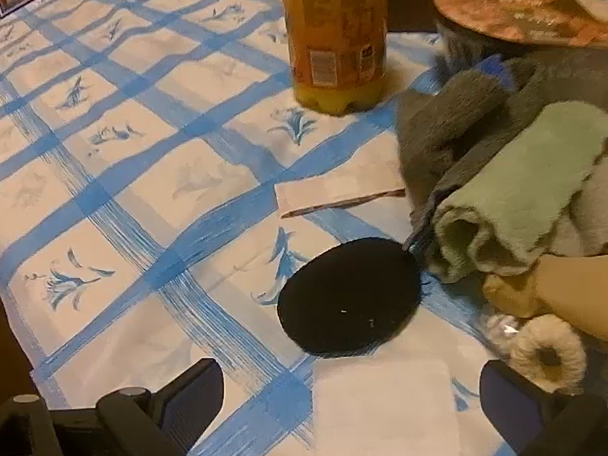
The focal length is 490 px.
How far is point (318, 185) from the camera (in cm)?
35.1
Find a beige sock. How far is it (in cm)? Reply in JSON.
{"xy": [581, 299], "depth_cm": 22.4}
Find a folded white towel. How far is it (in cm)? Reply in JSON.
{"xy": [388, 426], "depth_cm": 23.7}
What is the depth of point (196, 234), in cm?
32.5
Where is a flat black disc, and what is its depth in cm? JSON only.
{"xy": [349, 295], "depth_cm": 28.2}
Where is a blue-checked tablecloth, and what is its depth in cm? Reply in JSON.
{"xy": [103, 161], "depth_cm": 37.6}
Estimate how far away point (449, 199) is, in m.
0.25
